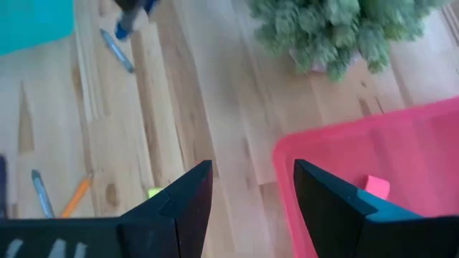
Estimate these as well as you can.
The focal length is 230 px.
how far should the hand go to the side and up or down to be in front of the pink eraser at (x=374, y=187)
[a] left: 140 mm and down: 89 mm
[b] right: 140 mm and down: 89 mm
[c] right: 140 mm and up: 89 mm
[d] left: 140 mm and up: 89 mm
Answer:
b
Along the tool's pointing axis, how far past the tip is the pink eraser at (x=374, y=187)?
[a] 209 mm
[b] 34 mm
[c] 62 mm
[d] 114 mm
Answer:
d
